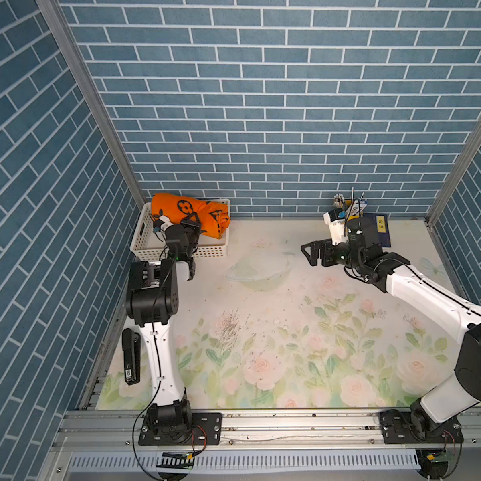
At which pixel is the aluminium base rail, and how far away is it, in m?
(76, 429), 0.761 m
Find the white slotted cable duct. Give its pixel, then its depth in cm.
(253, 461), 71.0 cm
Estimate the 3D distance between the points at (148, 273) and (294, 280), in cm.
51.4
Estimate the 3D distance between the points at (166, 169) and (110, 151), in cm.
18.4
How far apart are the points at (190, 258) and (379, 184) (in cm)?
75.8
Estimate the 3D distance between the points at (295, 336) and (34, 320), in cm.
66.4
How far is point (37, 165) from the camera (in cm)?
68.0
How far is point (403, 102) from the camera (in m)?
0.897
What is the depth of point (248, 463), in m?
0.710
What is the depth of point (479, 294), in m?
0.994
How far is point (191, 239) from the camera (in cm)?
95.8
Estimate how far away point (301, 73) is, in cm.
82.9
